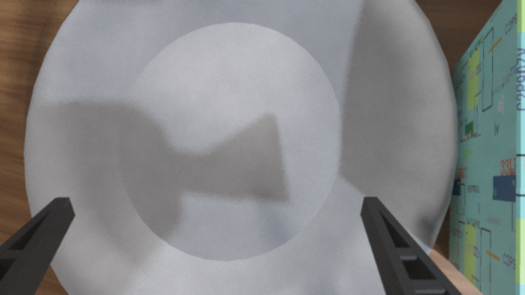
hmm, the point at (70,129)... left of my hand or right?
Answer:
Hmm, left.
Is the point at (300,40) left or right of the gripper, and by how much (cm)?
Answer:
Looks like 3.8 centimetres to the right.
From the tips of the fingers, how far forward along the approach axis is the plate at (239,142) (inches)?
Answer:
3.6 inches more.
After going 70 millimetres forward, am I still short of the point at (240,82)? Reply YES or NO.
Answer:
YES
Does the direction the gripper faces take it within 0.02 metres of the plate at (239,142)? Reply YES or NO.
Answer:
NO
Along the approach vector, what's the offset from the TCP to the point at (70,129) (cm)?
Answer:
11.6 centimetres more.
